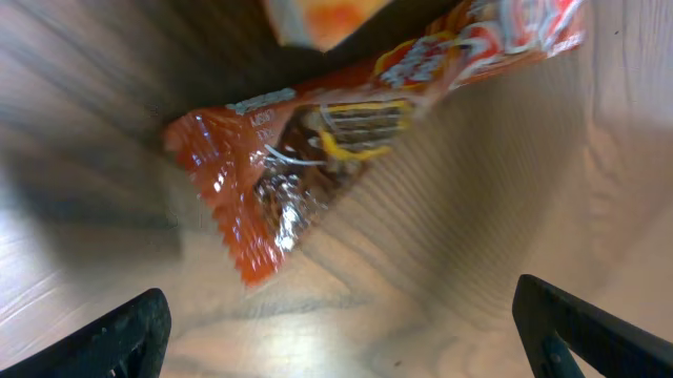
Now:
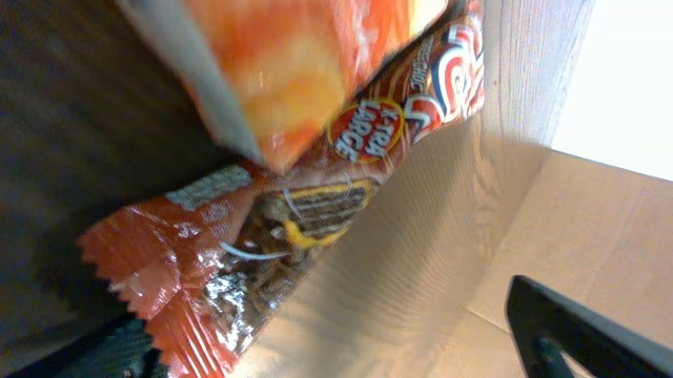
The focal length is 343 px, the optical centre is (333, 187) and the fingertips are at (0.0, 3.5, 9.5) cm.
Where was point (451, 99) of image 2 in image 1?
[520, 27]
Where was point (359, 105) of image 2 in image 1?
[414, 42]
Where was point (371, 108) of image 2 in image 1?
[426, 43]
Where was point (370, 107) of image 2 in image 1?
[425, 42]
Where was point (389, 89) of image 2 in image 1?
[446, 23]
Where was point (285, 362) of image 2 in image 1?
[350, 296]
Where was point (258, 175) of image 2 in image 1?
[302, 94]
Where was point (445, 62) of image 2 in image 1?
out of view
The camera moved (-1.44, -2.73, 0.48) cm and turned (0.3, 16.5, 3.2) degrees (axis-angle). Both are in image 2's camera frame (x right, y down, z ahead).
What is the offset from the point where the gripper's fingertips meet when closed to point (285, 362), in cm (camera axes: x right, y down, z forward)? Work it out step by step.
Match in image 1: (350, 296)
Lens distortion: small
With the camera's turn undone = (350, 296) rotated by (-0.3, -16.5, -3.2) degrees = (256, 302)
Shift in y = 302 − 362 = -60 px
Pixels from centre = 302 − 187 = 115 px
Depth = (focal length × move down − pixels from centre × move ahead) / shift = (343 × (-2.73) − 115 × 0.48) / (-60) = (-936.39 − 55.2) / (-60) = -991.59 / (-60) = 16.5 cm
Right of the camera = (x − centre x) × depth / focal length = (285 − 333) × 16.5 / 343 = -2.3 cm
Down from the camera = (y − centre y) × depth / focal length = (362 − 187) × 16.5 / 343 = 8.4 cm
From the fingertips = (right, down, depth) − fingertips = (-2.3, 8.4, 16.5) − (0.0, 3.5, 9.5) = (-2.3, 4.9, 7.0) cm
Between the fingers? no
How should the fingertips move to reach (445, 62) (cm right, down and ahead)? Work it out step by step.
Match in image 1: out of view, so can't triangulate
Depth by eye ≈ 12.6 cm
Right of the camera = (x − centre x) × depth / focal length = (445 − 333) × 12.6 / 343 = 4.1 cm
Down from the camera = (y − centre y) × depth / focal length = (62 − 187) × 12.6 / 343 = -4.6 cm
From the fingertips = (right, down, depth) − fingertips = (4.1, -4.6, 12.6) − (0.0, 3.5, 9.5) = (4.1, -8.1, 3.1) cm
Between the fingers? no
